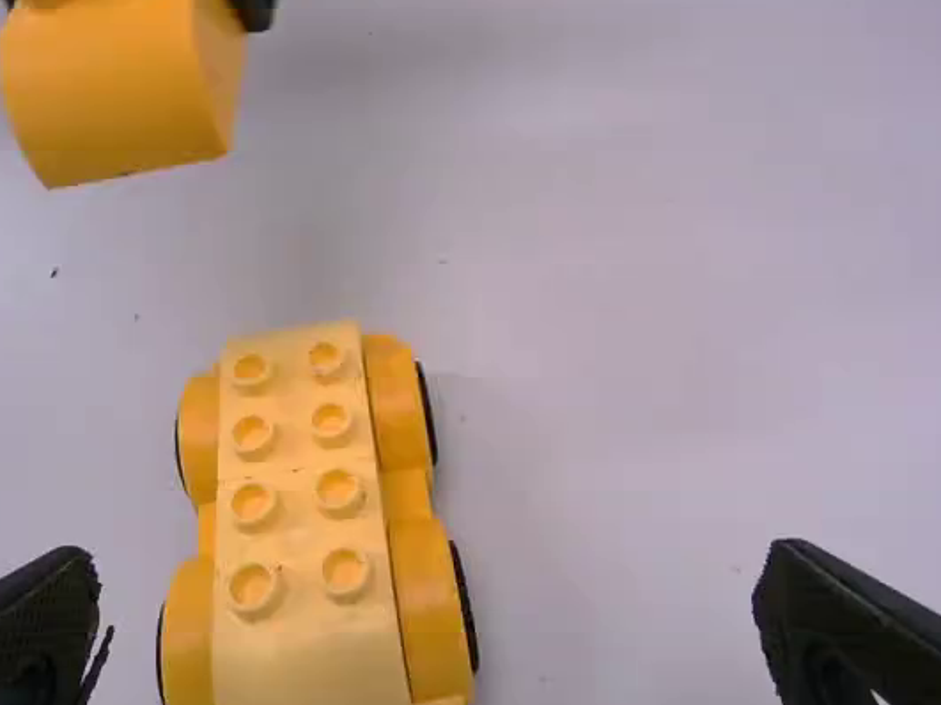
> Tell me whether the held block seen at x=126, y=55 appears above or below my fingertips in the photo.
Above.
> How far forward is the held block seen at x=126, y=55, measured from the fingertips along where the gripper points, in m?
0.040 m.
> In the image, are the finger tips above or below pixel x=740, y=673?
Above.
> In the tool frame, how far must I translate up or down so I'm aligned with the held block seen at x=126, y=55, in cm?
Up: 6.5 cm.
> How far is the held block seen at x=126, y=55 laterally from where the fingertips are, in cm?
Left: 4.6 cm.
